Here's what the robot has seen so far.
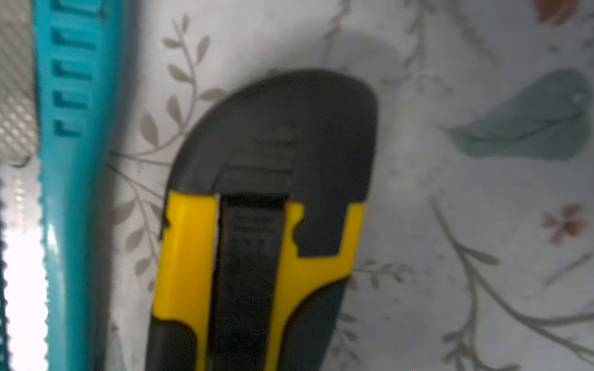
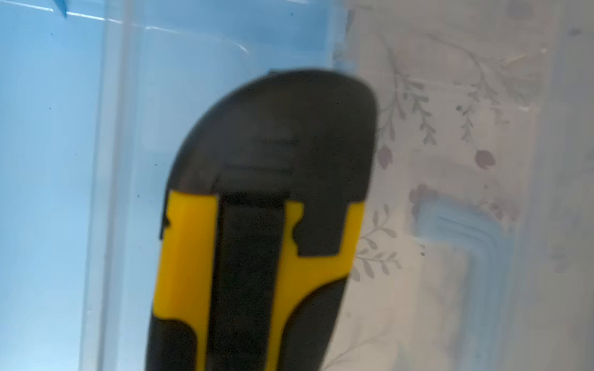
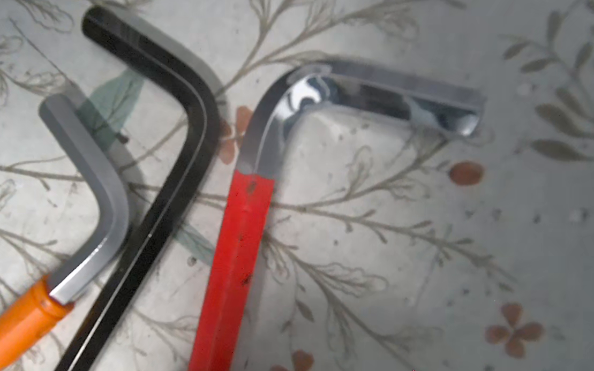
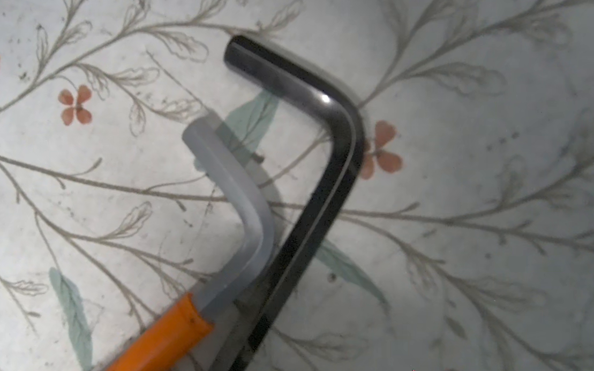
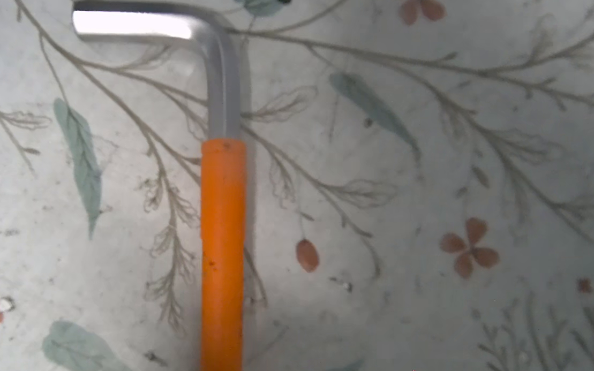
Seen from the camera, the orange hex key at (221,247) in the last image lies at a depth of 3.3 in.
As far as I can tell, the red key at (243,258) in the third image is 3.4 in from the camera.
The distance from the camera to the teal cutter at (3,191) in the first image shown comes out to 2.7 in.
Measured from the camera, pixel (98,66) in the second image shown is 6.0 in away.
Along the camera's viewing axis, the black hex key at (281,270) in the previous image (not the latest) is 3.8 in out.
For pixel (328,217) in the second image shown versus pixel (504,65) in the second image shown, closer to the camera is pixel (328,217) in the second image shown.
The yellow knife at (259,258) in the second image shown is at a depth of 2.5 in.
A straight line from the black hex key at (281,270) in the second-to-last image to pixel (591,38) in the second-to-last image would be 3.6 in long.
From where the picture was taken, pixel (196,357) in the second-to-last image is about 3.7 in away.
